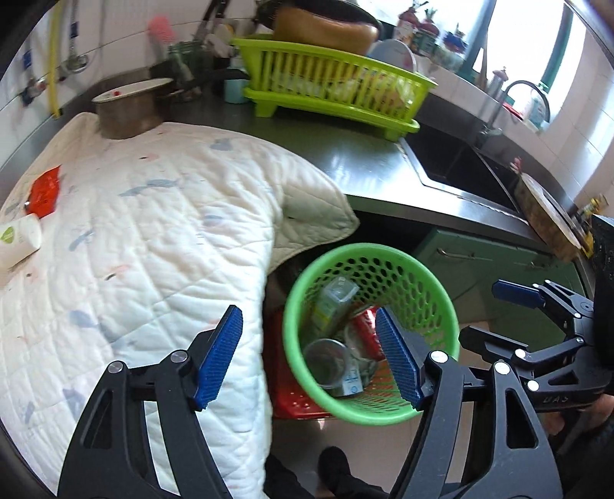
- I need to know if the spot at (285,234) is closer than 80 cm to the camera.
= Yes
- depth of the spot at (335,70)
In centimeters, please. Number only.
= 35.7
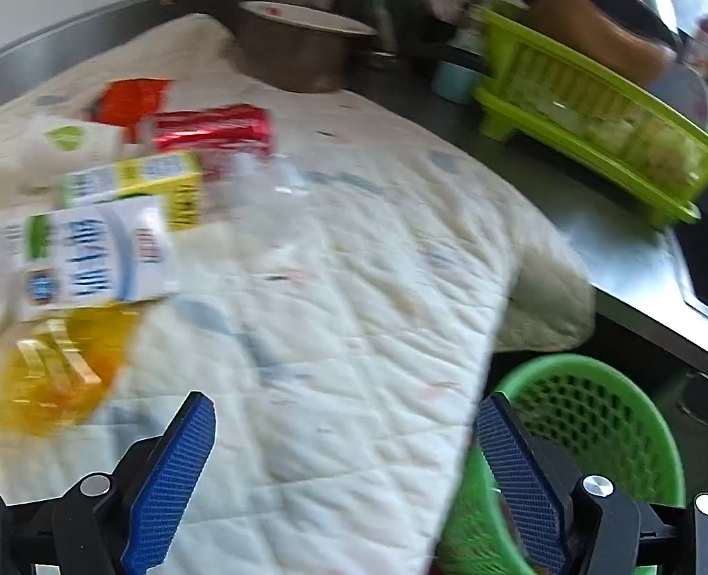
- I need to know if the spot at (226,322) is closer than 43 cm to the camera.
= Yes
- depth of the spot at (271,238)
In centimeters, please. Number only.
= 33.0
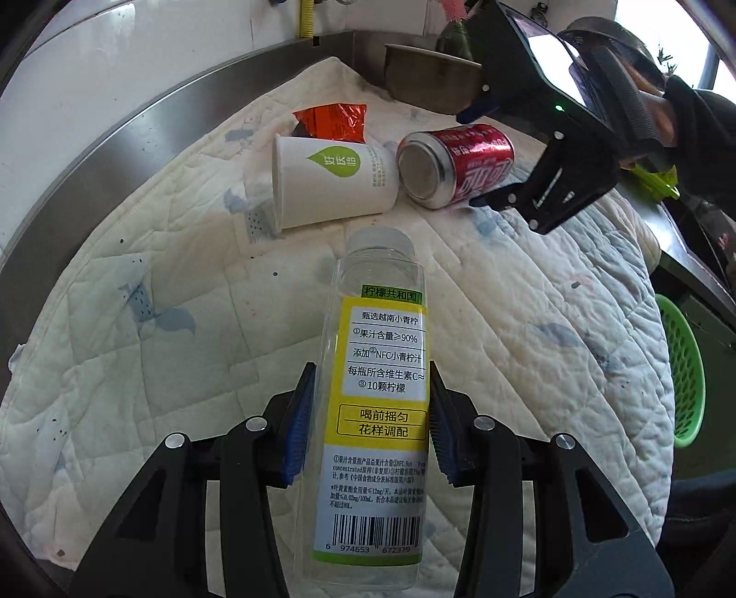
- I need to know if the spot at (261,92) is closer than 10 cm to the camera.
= No
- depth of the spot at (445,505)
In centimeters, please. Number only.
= 11.5
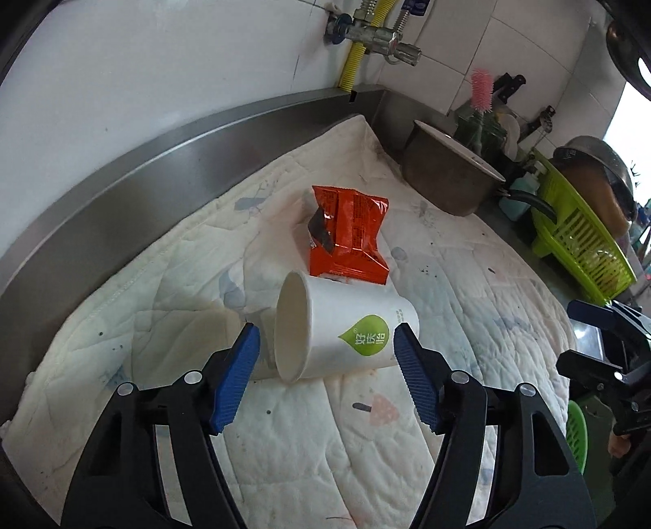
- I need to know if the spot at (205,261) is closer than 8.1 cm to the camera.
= No
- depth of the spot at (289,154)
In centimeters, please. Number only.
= 24.1
